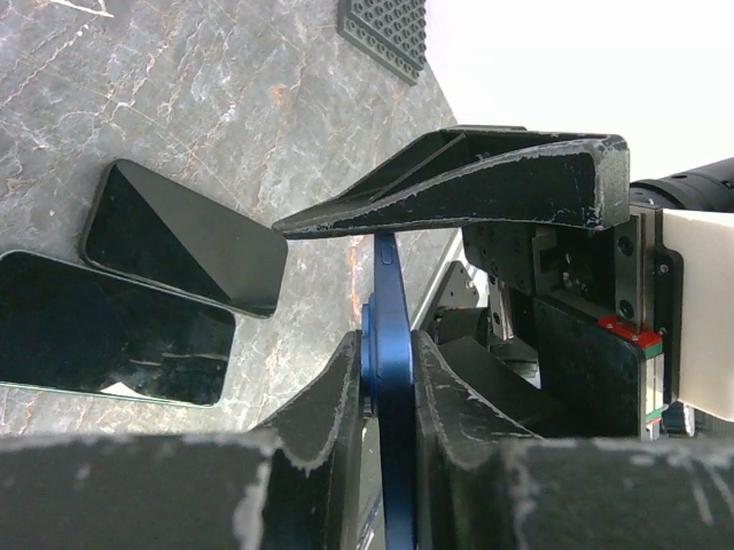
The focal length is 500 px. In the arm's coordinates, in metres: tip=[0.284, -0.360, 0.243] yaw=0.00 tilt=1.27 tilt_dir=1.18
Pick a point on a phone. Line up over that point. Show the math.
Phone: pixel (79, 331)
Spot straight below the gripper: (393, 338)
Error right in the picture ≈ -0.011 m
Error up in the picture ≈ 0.016 m
Picture right, in the arm's axes = (cos(yaw), sin(yaw)) = (cos(0.00), sin(0.00)) = (1.000, 0.000)
Picture up, in the arm's axes = (-sin(yaw), cos(yaw)) = (0.000, 1.000)
Move = error right × picture right + error up × picture up = -0.011 × (1.000, 0.000) + 0.016 × (0.000, 1.000) = (-0.011, 0.016) m
New position = tip + move = (0.284, -0.360) + (-0.011, 0.016) = (0.273, -0.344) m
Length of the move = √((-0.011)² + 0.016²) = 0.019 m
Lined up before the move (within 0.02 m)? 0.019 < 0.02, so yes
